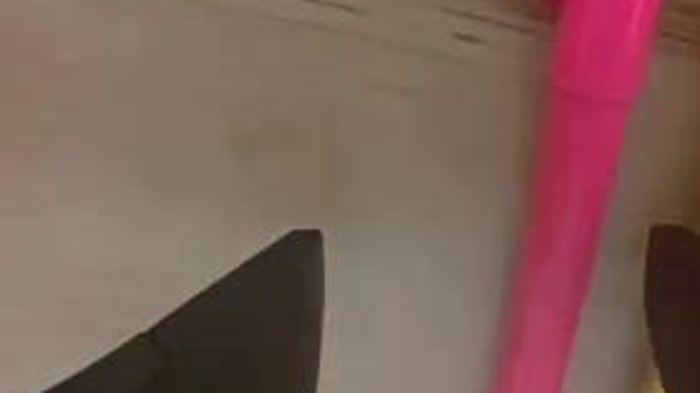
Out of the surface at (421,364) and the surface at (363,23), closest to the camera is the surface at (363,23).
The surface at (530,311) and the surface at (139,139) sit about 2 in from each other.
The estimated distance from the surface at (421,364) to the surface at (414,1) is 2 in.
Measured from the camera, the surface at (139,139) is 4 in away.
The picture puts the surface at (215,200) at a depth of 5 in.
